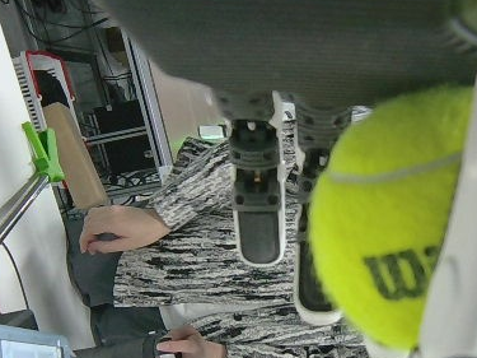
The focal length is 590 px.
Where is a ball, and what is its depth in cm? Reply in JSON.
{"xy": [386, 186], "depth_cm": 9.6}
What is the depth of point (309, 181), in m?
0.192
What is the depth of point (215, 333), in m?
1.159
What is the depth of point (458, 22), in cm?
7.7
